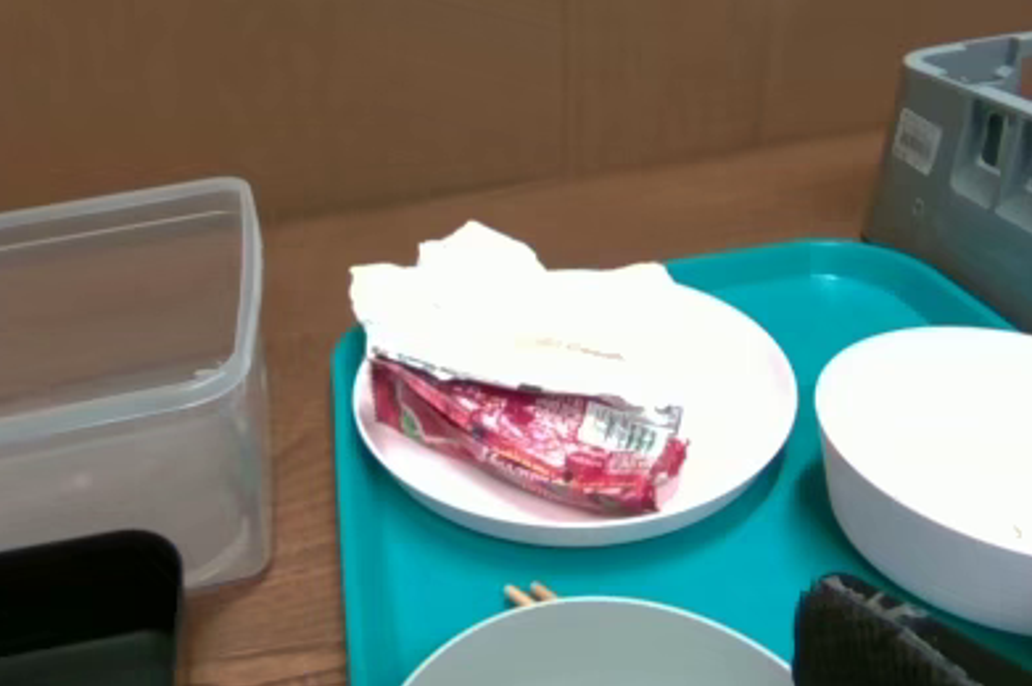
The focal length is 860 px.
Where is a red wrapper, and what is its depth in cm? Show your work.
Position in the image: (566, 447)
Edge pixels: (376, 408), (678, 474)
Span in the image = sqrt((678 - 376)^2 + (474 - 408)^2) = 309 px
Real span: about 12.2 cm
Depth = focal length * real span / span in the image = 860 * 12.2 / 309 = 34.0 cm
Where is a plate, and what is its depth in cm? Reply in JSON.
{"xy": [732, 368], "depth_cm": 38.2}
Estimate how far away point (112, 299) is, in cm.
43.9
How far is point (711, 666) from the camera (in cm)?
22.4
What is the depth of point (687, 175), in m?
0.602
